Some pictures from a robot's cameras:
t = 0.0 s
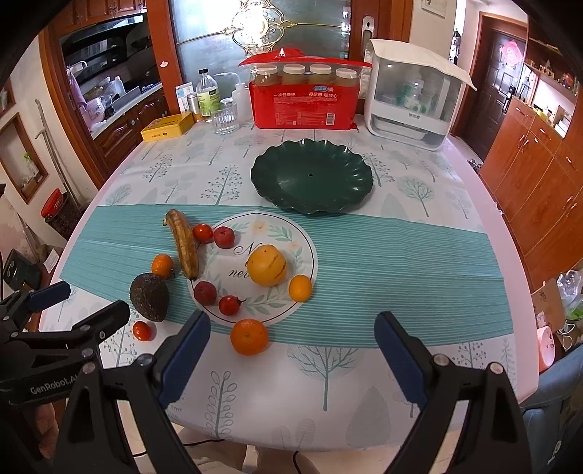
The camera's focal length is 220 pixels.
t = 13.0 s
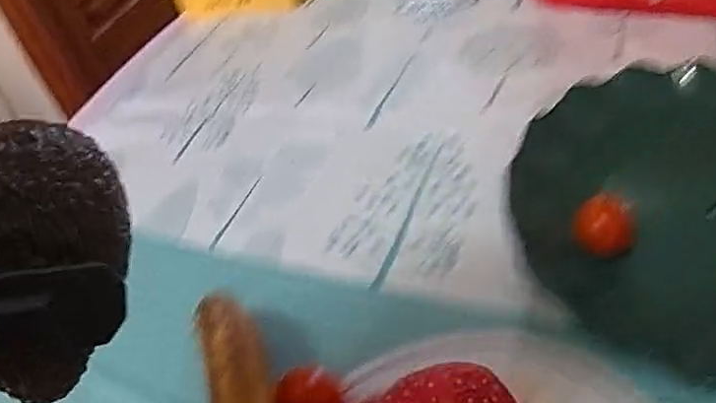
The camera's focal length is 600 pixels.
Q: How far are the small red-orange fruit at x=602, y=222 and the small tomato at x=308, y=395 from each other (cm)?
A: Around 16.8 cm
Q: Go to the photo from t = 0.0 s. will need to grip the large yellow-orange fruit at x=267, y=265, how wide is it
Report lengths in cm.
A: Around 5.2 cm
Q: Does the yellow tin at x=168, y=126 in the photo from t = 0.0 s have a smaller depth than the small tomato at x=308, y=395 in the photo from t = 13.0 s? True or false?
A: False
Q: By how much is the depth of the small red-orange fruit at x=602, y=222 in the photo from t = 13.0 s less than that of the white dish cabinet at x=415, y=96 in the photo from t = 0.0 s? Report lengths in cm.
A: 11.9 cm
